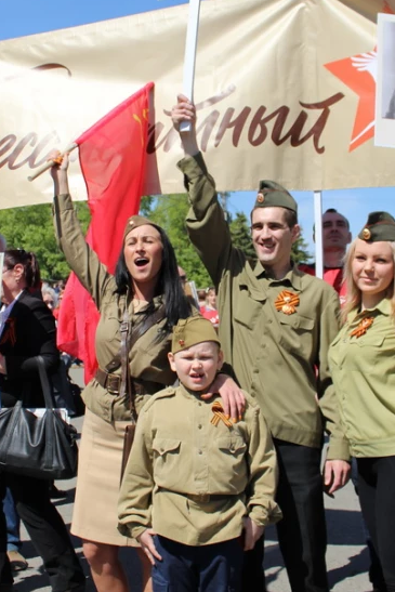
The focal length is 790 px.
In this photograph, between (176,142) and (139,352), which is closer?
(139,352)

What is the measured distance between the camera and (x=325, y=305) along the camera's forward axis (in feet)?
10.9

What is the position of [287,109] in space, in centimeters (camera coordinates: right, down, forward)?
(51, -105, 442)

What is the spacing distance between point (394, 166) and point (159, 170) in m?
1.34

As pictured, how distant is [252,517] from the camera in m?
2.98

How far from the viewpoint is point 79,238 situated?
3738 millimetres

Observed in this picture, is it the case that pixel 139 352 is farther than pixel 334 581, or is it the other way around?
pixel 334 581

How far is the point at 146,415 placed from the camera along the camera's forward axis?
3161mm

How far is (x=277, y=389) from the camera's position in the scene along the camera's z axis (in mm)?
3269

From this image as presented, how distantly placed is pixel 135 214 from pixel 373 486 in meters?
1.91

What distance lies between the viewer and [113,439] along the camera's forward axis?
139 inches

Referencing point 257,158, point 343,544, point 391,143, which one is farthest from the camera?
point 343,544

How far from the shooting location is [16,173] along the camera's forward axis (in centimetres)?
470

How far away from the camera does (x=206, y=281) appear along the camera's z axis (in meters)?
40.1

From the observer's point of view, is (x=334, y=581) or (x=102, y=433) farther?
(x=334, y=581)

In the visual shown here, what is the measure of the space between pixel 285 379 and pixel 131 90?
2.24 meters

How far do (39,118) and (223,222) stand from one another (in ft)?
6.10

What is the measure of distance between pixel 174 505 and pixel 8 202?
245 centimetres

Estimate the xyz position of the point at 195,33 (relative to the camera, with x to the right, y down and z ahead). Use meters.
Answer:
(-0.01, -1.25, 3.68)

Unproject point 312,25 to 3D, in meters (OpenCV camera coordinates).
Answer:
(0.65, -1.53, 4.40)

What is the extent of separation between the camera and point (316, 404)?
3.30 m

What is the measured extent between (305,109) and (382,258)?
1.62 meters

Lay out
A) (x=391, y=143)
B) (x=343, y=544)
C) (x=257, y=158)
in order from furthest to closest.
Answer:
(x=343, y=544) → (x=257, y=158) → (x=391, y=143)
